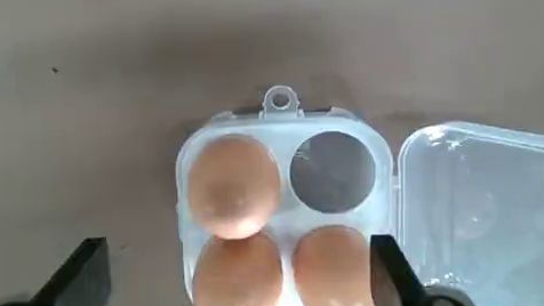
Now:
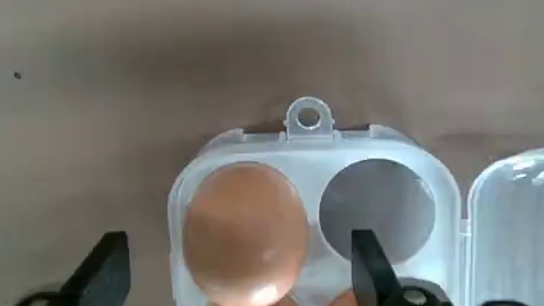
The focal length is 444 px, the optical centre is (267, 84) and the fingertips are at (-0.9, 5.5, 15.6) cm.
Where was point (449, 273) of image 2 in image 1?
[386, 217]
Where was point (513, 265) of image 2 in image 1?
[435, 210]
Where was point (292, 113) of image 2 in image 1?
[268, 97]
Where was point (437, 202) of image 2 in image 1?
[376, 163]
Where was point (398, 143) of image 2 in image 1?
[347, 119]
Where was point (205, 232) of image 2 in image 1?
[203, 186]
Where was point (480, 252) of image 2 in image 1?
[409, 200]
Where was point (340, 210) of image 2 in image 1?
[305, 169]
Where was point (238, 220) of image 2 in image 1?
[228, 176]
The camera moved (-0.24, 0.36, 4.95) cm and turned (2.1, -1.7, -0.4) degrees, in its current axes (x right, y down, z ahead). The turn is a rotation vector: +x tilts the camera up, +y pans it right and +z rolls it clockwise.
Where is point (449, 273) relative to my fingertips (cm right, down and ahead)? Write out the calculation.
In image 1: (386, 217)
Lens distortion: small
Without the rotation = (386, 217) rotated by (-2.1, 1.7, 0.4) degrees = (401, 237)
Parallax in x = 401 − 449 = -48 px
Pixels from centre = 401 − 267 = 134 px
Depth = (focal length × move right − pixels from centre × move ahead) / parallax = (444 × (-0.24) − 134 × 4.95) / (-48) = (-106.56 − 663.3) / (-48) = -769.86 / (-48) = 16.0 cm
Right of the camera = (x − centre x) × depth / focal length = (449 − 267) × 16.0 / 444 = 6.6 cm
Down from the camera = (y − centre y) × depth / focal length = (273 − 84) × 16.0 / 444 = 6.8 cm
Offset = (right, down, depth) − fingertips = (6.6, 6.8, 16.0) − (-0.9, 5.5, 15.6) = (7.5, 1.3, 0.4) cm
Between the fingers? no
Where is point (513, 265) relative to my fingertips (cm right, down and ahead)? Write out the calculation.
In image 1: (435, 210)
Lens distortion: small
Without the rotation = (435, 210) rotated by (-2.1, 1.7, 0.4) degrees = (451, 231)
Parallax in x = 451 − 513 = -62 px
Pixels from centre = 451 − 267 = 184 px
Depth = (focal length × move right − pixels from centre × move ahead) / parallax = (444 × (-0.24) − 184 × 4.95) / (-62) = (-106.56 − 910.8) / (-62) = -1017.36 / (-62) = 16.4 cm
Right of the camera = (x − centre x) × depth / focal length = (513 − 267) × 16.4 / 444 = 9.1 cm
Down from the camera = (y − centre y) × depth / focal length = (265 − 84) × 16.4 / 444 = 6.7 cm
Offset = (right, down, depth) − fingertips = (9.1, 6.7, 16.4) − (-0.9, 5.5, 15.6) = (10.0, 1.2, 0.8) cm
Between the fingers? no
